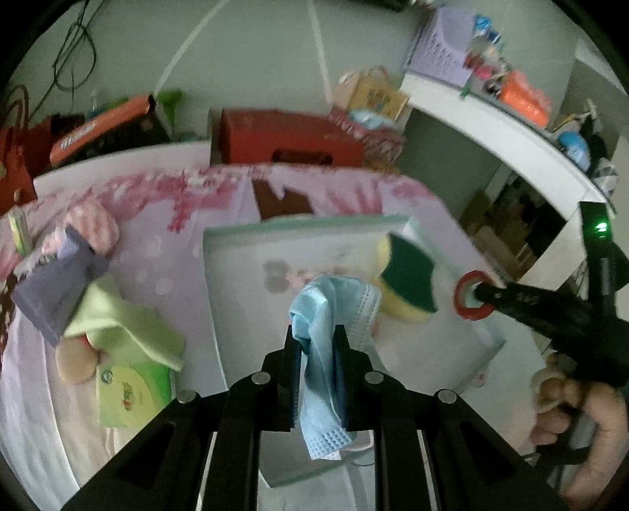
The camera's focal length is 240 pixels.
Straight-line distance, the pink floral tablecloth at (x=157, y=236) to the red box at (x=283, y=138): 35 centimetres.
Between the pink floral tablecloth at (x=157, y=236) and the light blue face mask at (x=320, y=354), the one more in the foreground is the light blue face mask.
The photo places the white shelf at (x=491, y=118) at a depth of 39 centimetres.
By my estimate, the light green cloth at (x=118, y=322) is 12 centimetres from the camera.
